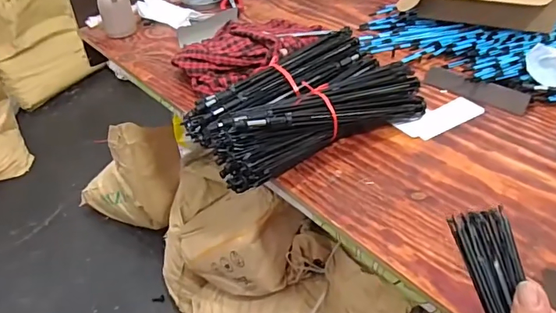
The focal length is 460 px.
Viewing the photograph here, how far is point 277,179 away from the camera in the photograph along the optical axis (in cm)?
70.2

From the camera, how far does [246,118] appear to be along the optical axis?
0.649 meters

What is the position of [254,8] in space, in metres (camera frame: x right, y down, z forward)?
(-0.065, -0.407, 1.245)

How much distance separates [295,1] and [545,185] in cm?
82.9

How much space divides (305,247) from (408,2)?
0.572m

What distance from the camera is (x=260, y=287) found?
0.986 metres

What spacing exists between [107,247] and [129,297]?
0.259 meters

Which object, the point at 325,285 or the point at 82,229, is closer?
the point at 325,285

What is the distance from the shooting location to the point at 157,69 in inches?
40.64

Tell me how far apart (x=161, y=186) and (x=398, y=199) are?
0.948 metres

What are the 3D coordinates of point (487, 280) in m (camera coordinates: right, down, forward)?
(0.152, 0.090, 0.344)

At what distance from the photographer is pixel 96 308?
1.446m

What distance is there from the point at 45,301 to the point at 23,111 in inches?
58.68

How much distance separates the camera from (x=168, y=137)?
4.478 ft

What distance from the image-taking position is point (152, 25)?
1217 millimetres

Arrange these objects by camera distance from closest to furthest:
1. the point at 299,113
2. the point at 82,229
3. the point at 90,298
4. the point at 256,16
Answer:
the point at 299,113, the point at 256,16, the point at 90,298, the point at 82,229

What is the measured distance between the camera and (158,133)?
1.339 m

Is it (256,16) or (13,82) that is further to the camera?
(13,82)

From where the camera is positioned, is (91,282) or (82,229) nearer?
(91,282)

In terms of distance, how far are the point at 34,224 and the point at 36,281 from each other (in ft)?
1.144

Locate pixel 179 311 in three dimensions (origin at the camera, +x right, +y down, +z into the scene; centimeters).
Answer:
(-29.9, 46.9, 138.8)

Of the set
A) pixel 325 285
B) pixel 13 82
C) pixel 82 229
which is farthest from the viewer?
pixel 13 82

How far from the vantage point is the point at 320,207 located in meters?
0.651
